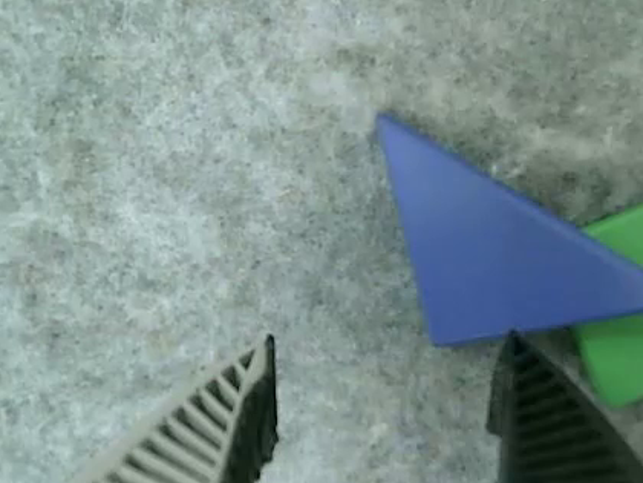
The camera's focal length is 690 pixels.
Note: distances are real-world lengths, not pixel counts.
The distance of point (x=192, y=166) from point (x=326, y=158) is about 2.9 cm.
distance from point (x=267, y=63) to point (x=2, y=40) is roughly 5.7 cm
Relative to the camera, point (x=381, y=9) sits at a depth of 14.7 cm.
Measured from the camera, point (x=326, y=158) is 14.8 cm away.
